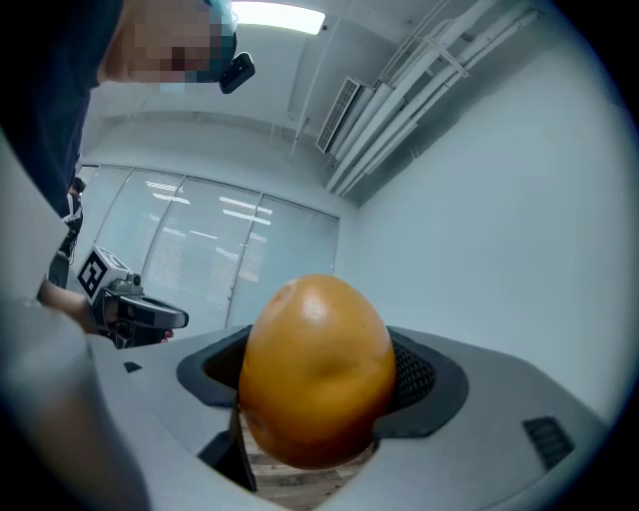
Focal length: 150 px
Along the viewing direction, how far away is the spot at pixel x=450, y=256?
It's about 84.2 cm away.
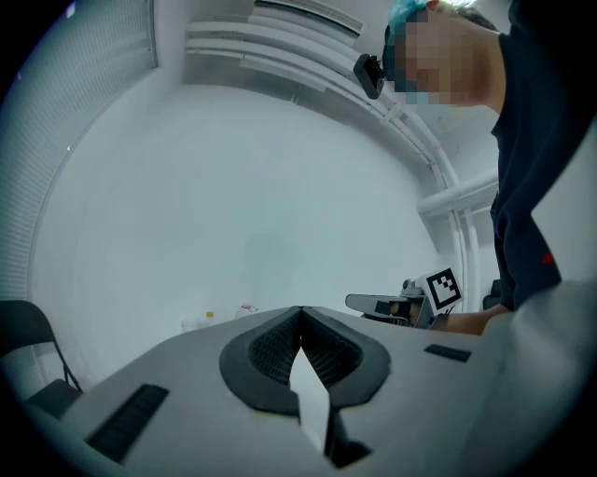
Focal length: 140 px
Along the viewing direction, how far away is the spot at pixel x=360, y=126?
It's about 139.2 cm away.
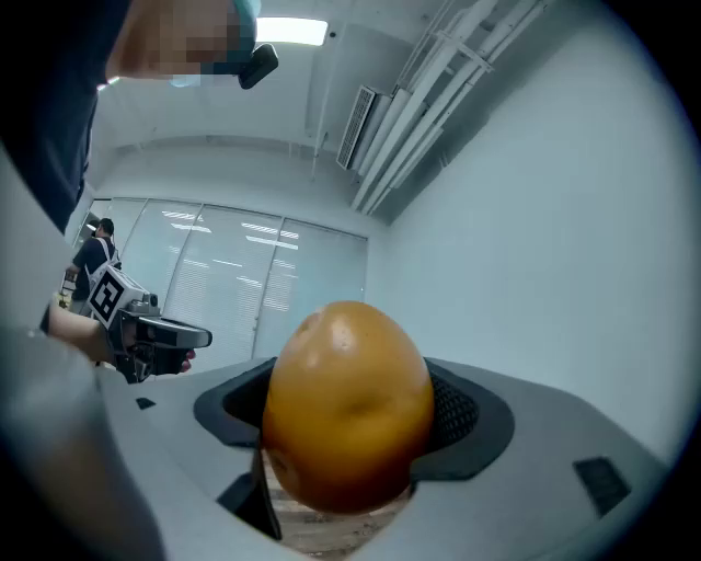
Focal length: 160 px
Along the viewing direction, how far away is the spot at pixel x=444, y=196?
It's about 130.3 cm away.
